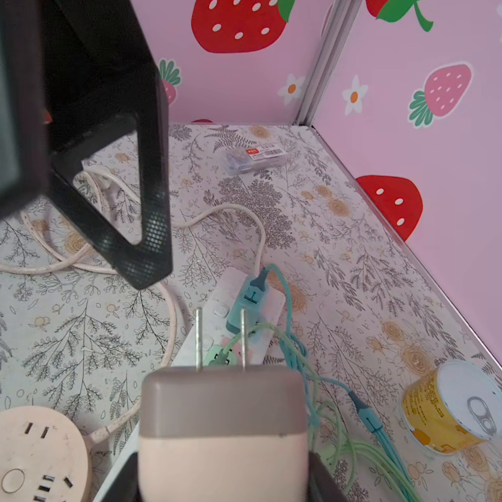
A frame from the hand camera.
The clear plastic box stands 0.019 metres high.
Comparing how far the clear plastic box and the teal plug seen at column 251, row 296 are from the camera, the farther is the clear plastic box.
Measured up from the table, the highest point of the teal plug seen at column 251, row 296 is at 0.098 metres.
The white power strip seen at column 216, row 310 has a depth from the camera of 0.360 metres.
